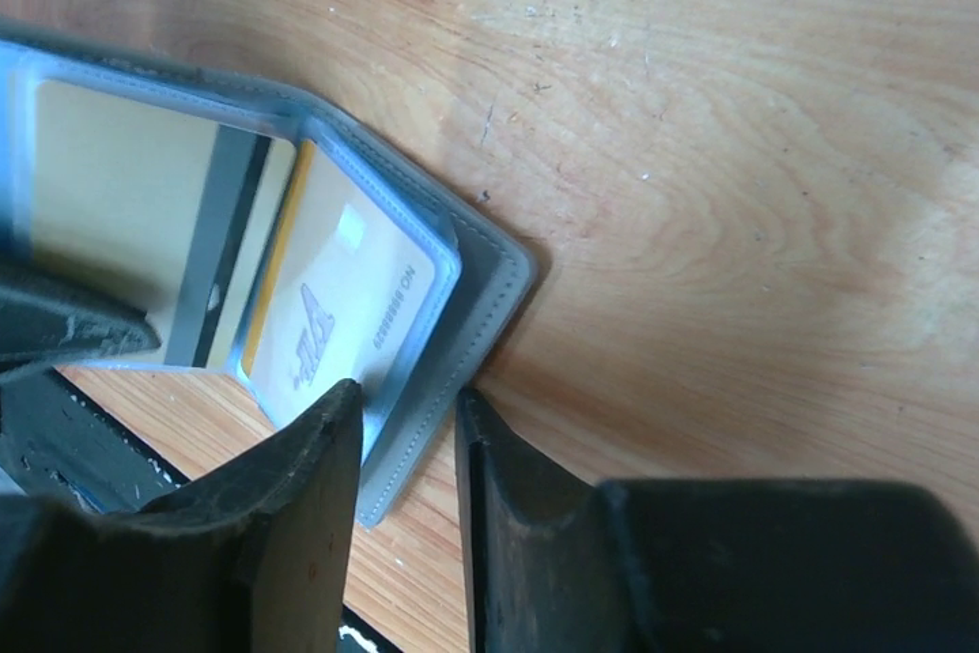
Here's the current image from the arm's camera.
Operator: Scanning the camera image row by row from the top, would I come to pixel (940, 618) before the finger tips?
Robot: No.
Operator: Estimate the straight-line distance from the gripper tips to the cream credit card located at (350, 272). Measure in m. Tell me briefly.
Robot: The separation between the fingertips and the cream credit card located at (350, 272) measures 0.034 meters.
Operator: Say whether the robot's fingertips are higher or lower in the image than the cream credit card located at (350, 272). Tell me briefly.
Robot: In the image, the robot's fingertips appear lower than the cream credit card located at (350, 272).
